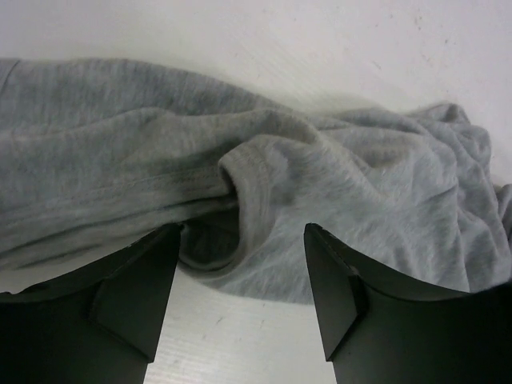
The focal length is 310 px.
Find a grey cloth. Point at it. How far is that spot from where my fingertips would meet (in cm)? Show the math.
Where the fingertips would meet: at (240, 231), depth ≈ 14.9 cm
Grey cloth: at (120, 148), depth ≈ 14.2 cm
Ahead = object depth - fingertip depth = 14.2 - 14.9 = -0.7 cm
Right of the fingertips ≈ -5.5 cm
Down from the fingertips ≈ -3.9 cm
Distance = √(ahead² + right² + down²) = √((-0.7)² + (-5.5)² + (-3.9)²) = 6.8 cm
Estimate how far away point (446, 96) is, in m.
0.28
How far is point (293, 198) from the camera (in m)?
0.17
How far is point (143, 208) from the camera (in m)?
0.15
